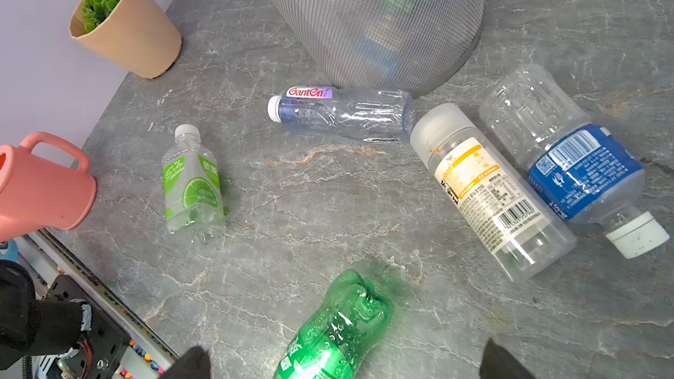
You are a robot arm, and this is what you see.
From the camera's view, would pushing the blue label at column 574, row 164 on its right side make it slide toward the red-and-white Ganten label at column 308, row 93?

yes

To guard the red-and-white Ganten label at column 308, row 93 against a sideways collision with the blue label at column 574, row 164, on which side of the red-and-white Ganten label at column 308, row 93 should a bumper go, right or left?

right

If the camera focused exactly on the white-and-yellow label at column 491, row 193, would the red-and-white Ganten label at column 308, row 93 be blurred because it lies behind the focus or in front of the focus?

behind the focus

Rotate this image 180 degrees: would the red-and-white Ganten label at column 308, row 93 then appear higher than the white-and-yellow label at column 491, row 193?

no

